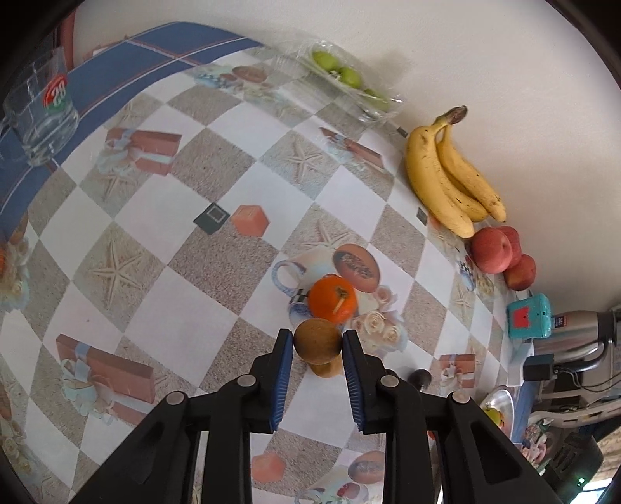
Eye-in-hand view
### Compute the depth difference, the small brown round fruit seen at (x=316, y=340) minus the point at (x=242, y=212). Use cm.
-6.7 centimeters

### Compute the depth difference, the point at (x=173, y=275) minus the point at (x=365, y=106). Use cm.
-6.5 centimeters

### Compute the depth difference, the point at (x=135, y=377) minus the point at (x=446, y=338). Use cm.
-12.6 centimeters

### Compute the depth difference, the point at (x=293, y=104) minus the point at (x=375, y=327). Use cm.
3.2 centimeters

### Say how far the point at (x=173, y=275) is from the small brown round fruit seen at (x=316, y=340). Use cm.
11.3 centimeters

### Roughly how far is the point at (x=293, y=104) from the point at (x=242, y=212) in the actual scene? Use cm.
17.2 centimeters

